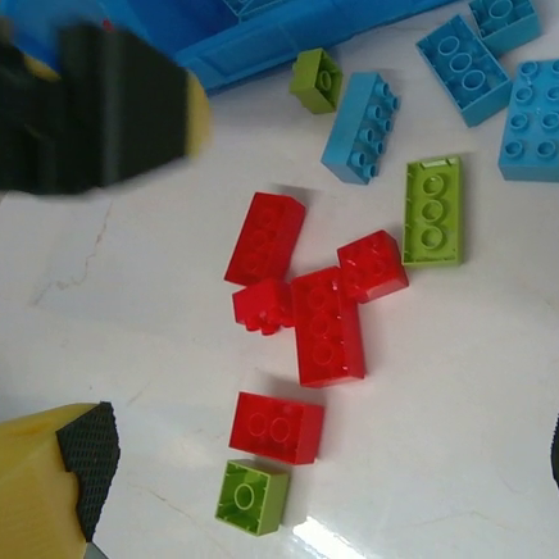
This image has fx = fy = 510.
[request] Scanning the photo from right to left, which object comes up first: the small square green brick located at (x=253, y=495) or the broad blue brick located at (x=541, y=118)?
[reply] the broad blue brick
[request] Turning the picture a quarter turn clockwise, is the broad blue brick located at (x=541, y=118) then below or above the narrow green brick located at (x=431, y=209)?
[reply] below
[request] In a swap of the narrow green brick located at (x=431, y=209) and the small square green brick located at (x=253, y=495), is the narrow green brick located at (x=431, y=209)'s trip across the image toward the right or left?
[reply] left
[request] If a line-scan sensor read this frame column by column starting from the left edge, which would it capture first, the short red brick located at (x=278, y=427) or the slim blue brick located at (x=362, y=126)?
[reply] the short red brick
